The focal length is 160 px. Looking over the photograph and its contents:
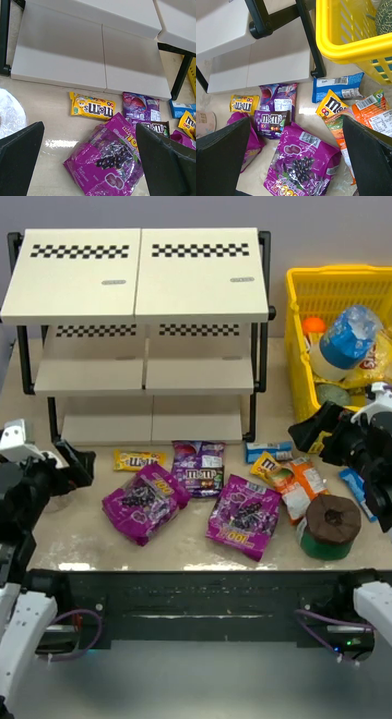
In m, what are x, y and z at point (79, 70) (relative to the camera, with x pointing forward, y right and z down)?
(0.409, -0.048, -0.069)

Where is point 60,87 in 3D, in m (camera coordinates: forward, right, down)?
(0.397, -0.094, -0.025)

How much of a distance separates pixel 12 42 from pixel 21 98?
0.149 metres

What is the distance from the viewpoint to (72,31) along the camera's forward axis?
0.454 metres

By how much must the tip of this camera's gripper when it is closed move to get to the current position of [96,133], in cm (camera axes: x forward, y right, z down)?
(18.5, 0.4, 4.8)

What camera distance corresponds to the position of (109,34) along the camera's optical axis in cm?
50.8

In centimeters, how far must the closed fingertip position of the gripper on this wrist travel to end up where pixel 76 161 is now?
16.2

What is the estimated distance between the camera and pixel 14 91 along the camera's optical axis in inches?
13.78

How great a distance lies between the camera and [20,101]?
346 mm

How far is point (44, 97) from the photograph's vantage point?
0.372 meters

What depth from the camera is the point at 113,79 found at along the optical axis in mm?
441

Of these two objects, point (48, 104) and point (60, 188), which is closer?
point (60, 188)

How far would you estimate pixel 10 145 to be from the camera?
91mm

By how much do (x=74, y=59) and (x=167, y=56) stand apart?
40.7 cm

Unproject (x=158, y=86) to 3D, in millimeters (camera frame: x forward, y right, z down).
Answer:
(502, 191, -35)

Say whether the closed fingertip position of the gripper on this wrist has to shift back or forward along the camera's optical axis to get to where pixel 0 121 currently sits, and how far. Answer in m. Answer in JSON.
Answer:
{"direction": "forward", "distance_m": 0.075}

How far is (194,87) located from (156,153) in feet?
1.992

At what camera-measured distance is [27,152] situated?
4.47 inches

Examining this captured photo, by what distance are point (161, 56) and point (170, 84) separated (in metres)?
0.125

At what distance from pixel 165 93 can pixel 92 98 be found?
249 millimetres

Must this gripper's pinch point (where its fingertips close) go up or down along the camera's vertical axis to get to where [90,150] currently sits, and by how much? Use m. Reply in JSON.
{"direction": "down", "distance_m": 0.073}

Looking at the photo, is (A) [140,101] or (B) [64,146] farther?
(A) [140,101]

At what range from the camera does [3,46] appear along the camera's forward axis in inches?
12.63

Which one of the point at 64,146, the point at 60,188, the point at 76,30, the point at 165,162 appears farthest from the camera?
the point at 76,30

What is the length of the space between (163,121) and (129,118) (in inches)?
4.25

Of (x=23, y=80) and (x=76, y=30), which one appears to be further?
(x=76, y=30)

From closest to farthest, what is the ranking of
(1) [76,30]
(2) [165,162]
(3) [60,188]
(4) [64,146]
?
1. (2) [165,162]
2. (3) [60,188]
3. (4) [64,146]
4. (1) [76,30]
